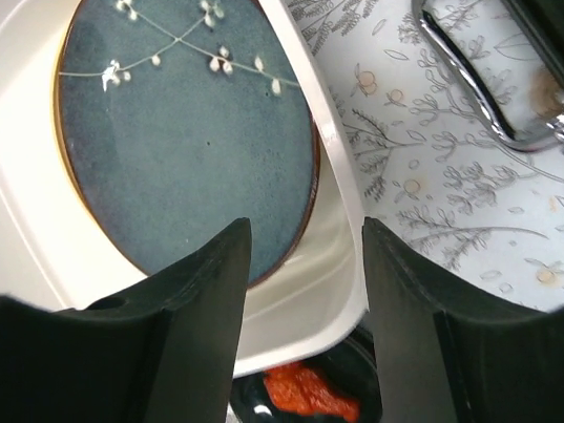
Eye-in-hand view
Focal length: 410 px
Q: If someone looks at this photo as it is, which side, left or right, should they search for the blue plate at (x=187, y=131)?
A: left
Q: If the image centre were the origin and the x-axis pointed right, would the blue plate at (x=187, y=131)'s x value be positive or negative?
A: negative
